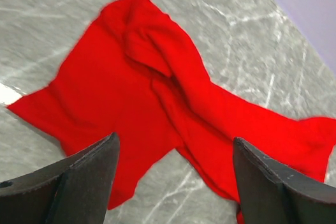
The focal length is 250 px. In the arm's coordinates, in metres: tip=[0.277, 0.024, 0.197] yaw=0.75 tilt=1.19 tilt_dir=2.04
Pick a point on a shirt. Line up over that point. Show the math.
Shirt: at (167, 84)
Where the gripper would land: (91, 152)
Gap right in the picture ≈ 0.088 m
Gap up in the picture ≈ 0.096 m
Picture right, in the arm's axes = (cos(yaw), sin(yaw)) = (cos(0.75), sin(0.75)) = (0.732, 0.682)
Picture up, in the arm's axes = (-sin(yaw), cos(yaw)) = (-0.682, 0.732)
Move = gap right × picture right + gap up × picture up = 0.088 × (0.732, 0.682) + 0.096 × (-0.682, 0.732) = (-0.001, 0.130) m
New position = tip + move = (0.277, 0.024) + (-0.001, 0.130) = (0.276, 0.154) m
Length of the move = √((-0.001)² + 0.130²) = 0.130 m
Lined up already (within 0.02 m)? 0.130 ≥ 0.02, so no
